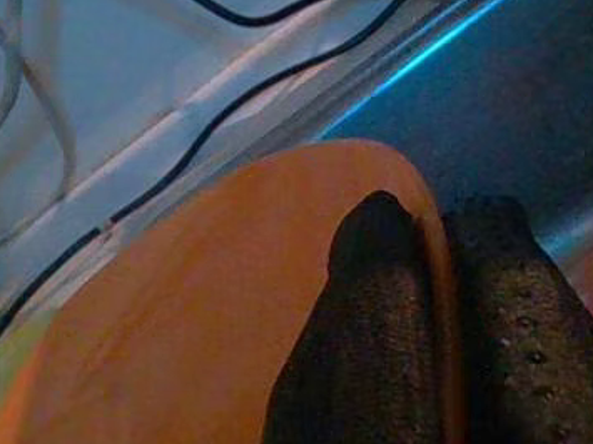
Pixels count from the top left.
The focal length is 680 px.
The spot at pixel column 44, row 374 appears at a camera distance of 222mm.
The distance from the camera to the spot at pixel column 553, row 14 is 357mm.
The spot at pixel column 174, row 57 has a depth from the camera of 453mm.
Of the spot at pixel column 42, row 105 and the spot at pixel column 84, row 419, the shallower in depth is the spot at pixel column 84, row 419.
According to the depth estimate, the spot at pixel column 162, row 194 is 466mm from the camera.
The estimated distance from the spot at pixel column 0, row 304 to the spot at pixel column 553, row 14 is 426mm.
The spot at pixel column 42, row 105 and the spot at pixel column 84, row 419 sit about 318mm from each other.
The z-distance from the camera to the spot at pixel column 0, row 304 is 515mm.
